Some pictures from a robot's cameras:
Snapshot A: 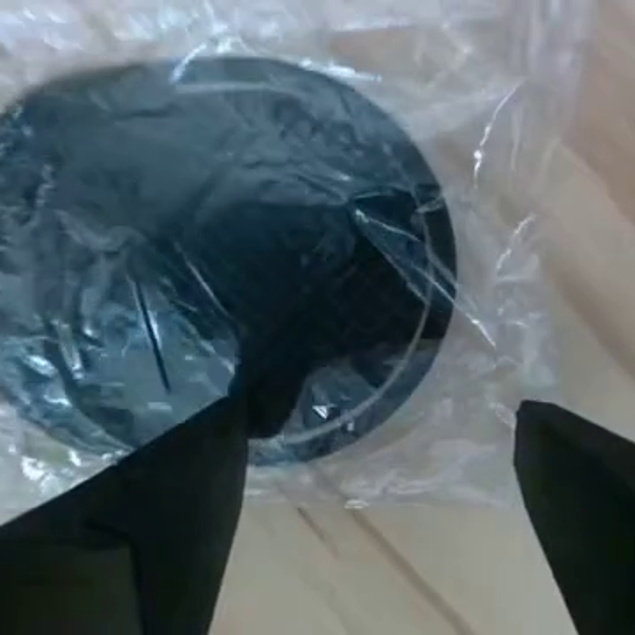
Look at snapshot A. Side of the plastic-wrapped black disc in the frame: left.
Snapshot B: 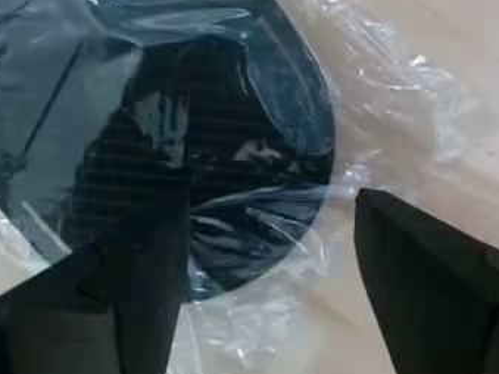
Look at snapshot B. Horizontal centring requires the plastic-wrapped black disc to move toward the right.
